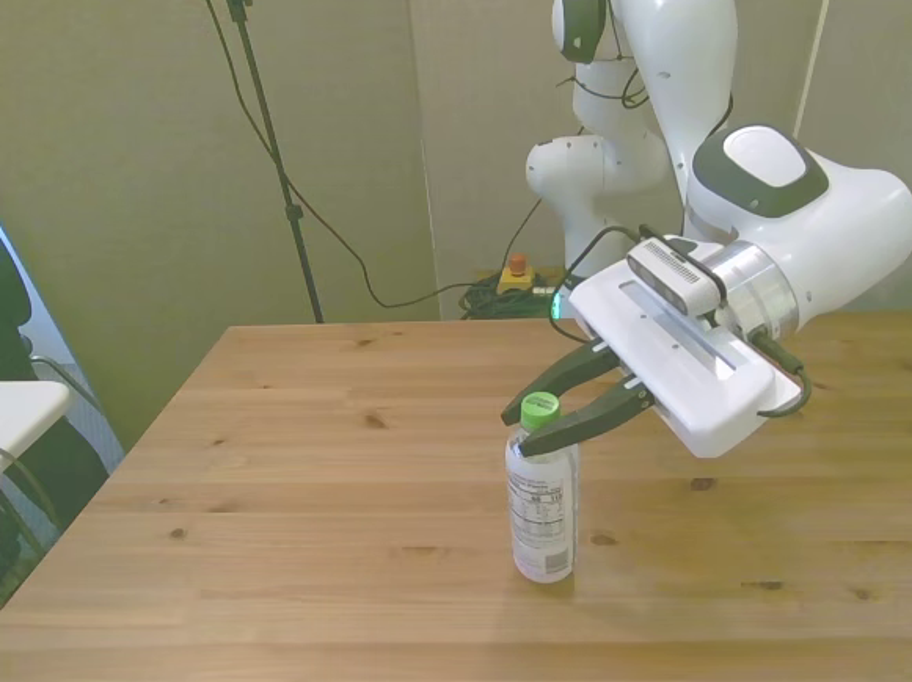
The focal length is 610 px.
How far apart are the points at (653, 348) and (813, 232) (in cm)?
14.2
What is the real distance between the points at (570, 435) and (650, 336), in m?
0.097
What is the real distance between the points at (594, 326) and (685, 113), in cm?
29.3
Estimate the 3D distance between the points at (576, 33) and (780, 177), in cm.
41.8
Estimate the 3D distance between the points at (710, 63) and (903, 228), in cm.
26.8
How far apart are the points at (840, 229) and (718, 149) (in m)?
0.113
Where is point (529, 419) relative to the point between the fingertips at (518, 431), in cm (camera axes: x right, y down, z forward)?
0.9, -0.8, 1.7
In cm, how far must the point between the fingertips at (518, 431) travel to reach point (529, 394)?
3.1
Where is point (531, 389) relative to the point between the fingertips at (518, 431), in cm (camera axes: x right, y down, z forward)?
1.0, -3.2, 1.1
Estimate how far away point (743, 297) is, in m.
0.437
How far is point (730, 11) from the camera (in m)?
0.586
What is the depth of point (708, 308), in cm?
45.1
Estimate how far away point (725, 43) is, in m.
0.596
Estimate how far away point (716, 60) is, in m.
0.603
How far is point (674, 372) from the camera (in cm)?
43.2
